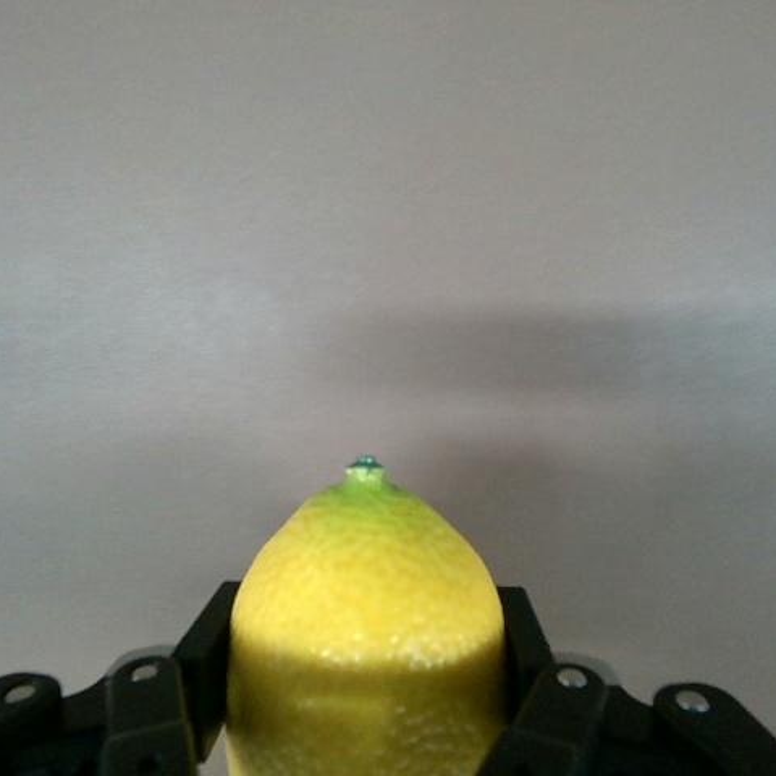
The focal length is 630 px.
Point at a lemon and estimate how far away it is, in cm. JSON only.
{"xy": [366, 671], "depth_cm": 11.0}
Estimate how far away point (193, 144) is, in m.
0.231
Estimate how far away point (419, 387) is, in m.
0.244
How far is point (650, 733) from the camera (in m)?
0.105
